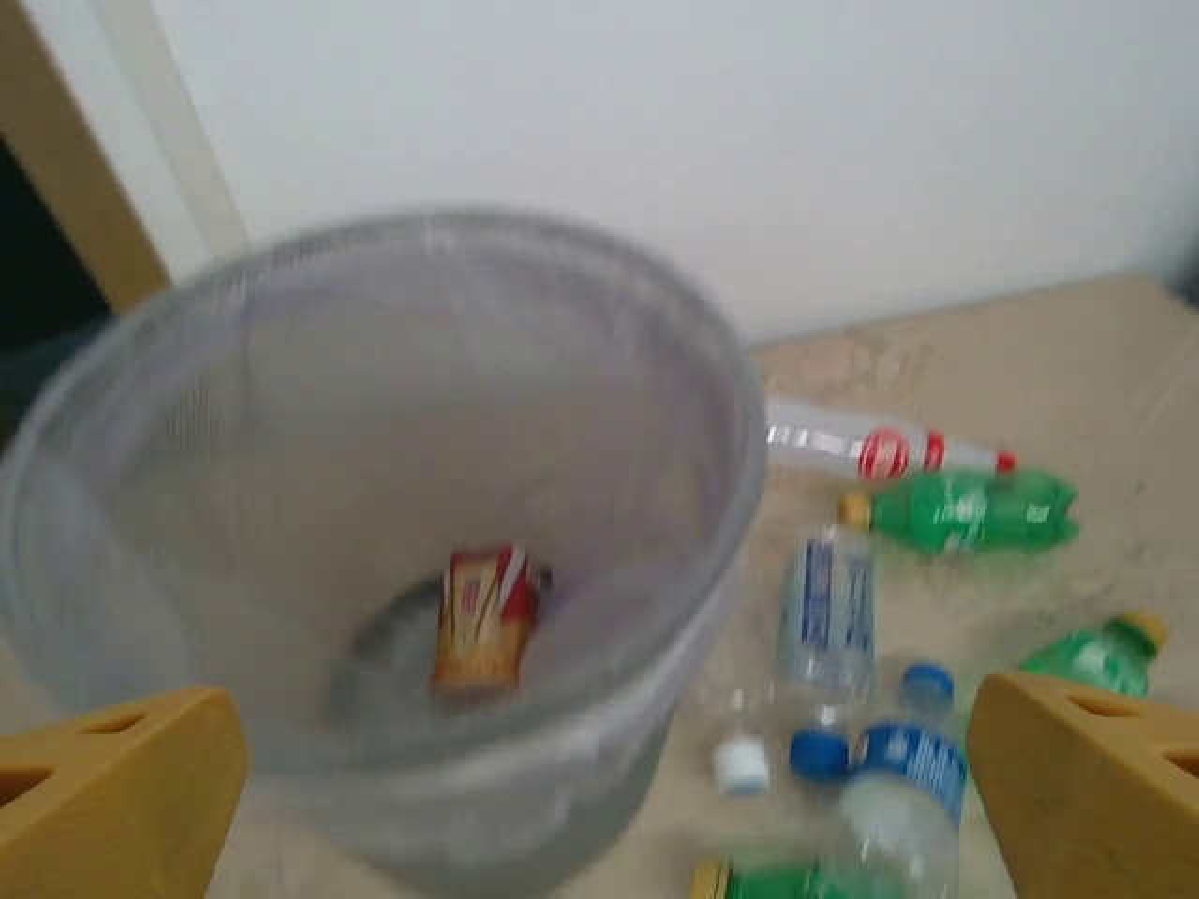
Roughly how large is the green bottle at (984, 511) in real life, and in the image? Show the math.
Physical size ≈ 15.4 cm
Endpoints: (840, 511), (1066, 511)
Size in pixels = 1066 - 840 = 226 px
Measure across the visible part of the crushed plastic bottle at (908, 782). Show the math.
Physical size ≈ 6.1 cm
Endpoints: (851, 778), (964, 787)
Size in pixels = √((964 - 851)² + (787 - 778)²) = 113 px
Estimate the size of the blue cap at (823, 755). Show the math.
Physical size ≈ 3.2 cm
Endpoints: (789, 755), (847, 755)
Size in pixels = 847 - 789 = 58 px
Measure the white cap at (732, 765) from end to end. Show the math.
Physical size ≈ 3.1 cm
Endpoints: (712, 765), (767, 765)
Size in pixels = 767 - 712 = 55 px
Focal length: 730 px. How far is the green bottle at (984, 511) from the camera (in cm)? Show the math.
Depth = focal length · physical size / size in pixels = 730 · 15.4 / 226 = 49.7 cm
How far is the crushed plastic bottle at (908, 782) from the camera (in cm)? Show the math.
Depth = focal length · physical size / size in pixels = 730 · 6.1 / 113 = 39.4 cm
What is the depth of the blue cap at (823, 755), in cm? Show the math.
Depth = focal length · physical size / size in pixels = 730 · 3.2 / 58 = 40.3 cm
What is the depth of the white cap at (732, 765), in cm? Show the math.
Depth = focal length · physical size / size in pixels = 730 · 3.1 / 55 = 41.1 cm
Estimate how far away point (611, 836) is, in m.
0.40
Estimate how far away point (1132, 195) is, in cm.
70.0
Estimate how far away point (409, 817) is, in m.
0.19
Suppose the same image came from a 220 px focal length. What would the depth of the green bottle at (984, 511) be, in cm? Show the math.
Depth = focal length · physical size / size in pixels = 220 · 15.4 / 226 = 15.0 cm
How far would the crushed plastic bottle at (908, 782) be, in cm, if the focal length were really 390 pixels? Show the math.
Depth = focal length · physical size / size in pixels = 390 · 6.1 / 113 = 21.1 cm
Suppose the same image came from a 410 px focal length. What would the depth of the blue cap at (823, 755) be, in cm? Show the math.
Depth = focal length · physical size / size in pixels = 410 · 3.2 / 58 = 22.6 cm
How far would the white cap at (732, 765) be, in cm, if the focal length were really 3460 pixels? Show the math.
Depth = focal length · physical size / size in pixels = 3460 · 3.1 / 55 = 195.0 cm
